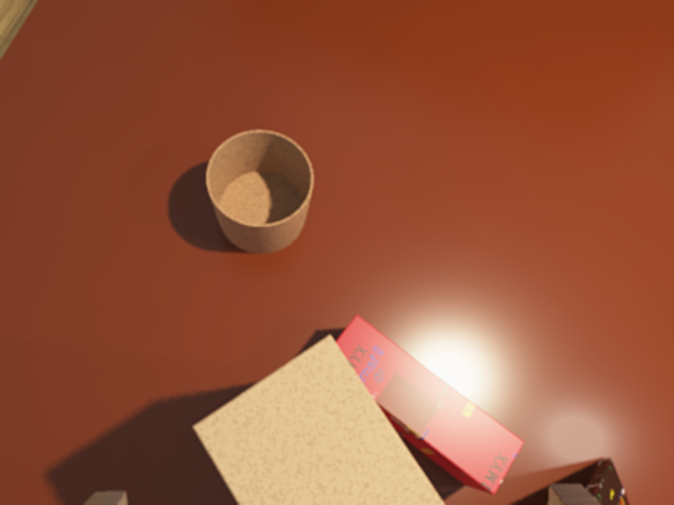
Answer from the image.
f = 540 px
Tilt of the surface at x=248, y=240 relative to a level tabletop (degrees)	88 deg
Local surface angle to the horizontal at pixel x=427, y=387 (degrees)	0 deg
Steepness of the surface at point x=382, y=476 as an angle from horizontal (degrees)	0 deg
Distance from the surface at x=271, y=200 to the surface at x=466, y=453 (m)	0.261 meters
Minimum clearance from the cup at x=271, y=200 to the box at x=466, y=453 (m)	0.087 meters
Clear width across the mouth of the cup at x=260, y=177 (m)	0.079 meters
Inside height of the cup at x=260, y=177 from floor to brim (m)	0.067 meters
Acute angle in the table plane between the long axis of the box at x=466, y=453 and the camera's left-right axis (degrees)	37 deg
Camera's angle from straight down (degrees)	19 deg
